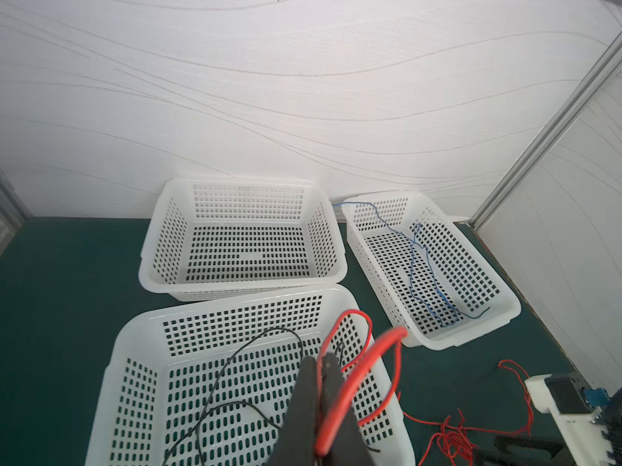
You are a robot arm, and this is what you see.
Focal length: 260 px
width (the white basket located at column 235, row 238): 35.6 centimeters
